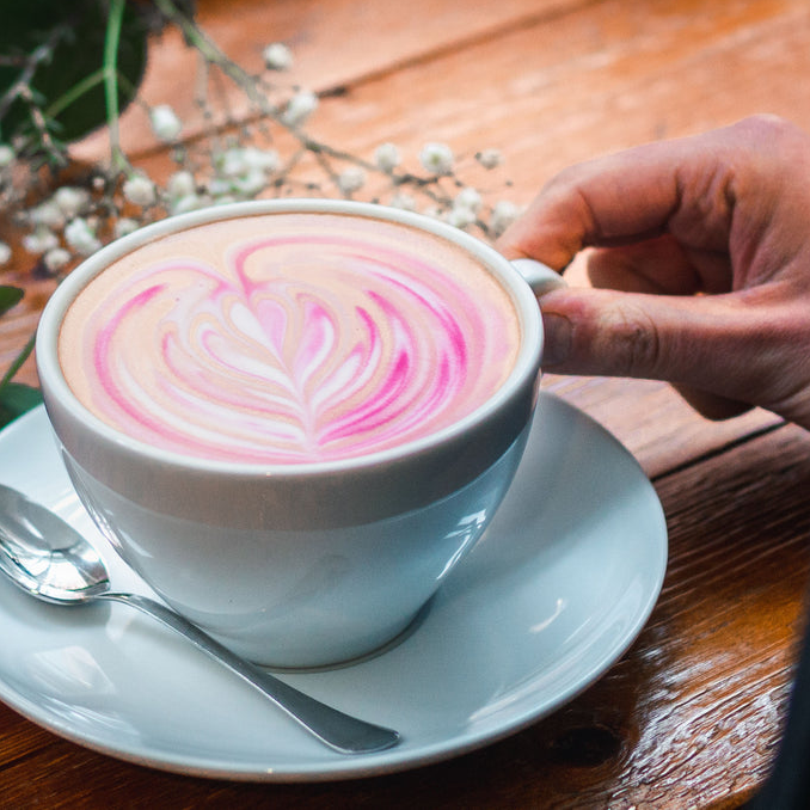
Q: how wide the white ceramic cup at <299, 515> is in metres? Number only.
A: 0.092
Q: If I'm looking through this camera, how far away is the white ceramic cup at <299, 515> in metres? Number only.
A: 0.314
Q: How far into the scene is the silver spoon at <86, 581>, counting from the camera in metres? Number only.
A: 0.363
